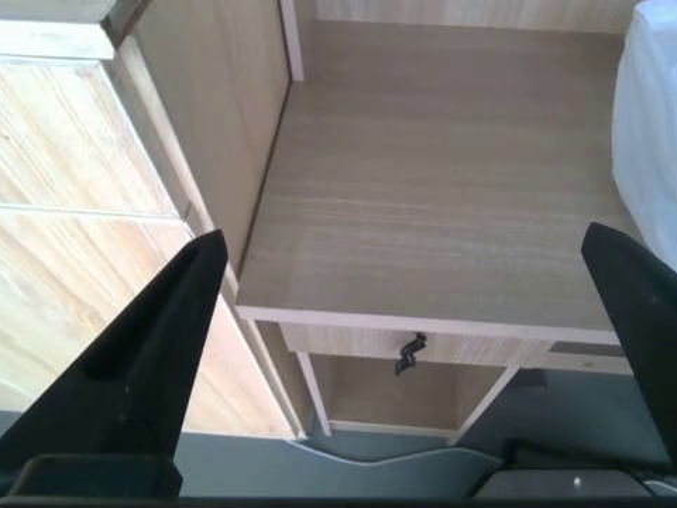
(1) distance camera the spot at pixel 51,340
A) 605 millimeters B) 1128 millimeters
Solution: A
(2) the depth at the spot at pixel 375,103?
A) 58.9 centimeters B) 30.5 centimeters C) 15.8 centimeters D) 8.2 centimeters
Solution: A
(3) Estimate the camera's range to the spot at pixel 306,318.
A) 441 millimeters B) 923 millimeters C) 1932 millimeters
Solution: A
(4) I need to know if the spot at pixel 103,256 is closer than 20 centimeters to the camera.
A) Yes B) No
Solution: B
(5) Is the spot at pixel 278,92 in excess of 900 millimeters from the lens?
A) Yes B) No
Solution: B
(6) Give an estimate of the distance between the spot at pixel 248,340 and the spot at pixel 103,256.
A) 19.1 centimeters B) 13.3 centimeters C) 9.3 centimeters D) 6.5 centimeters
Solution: A
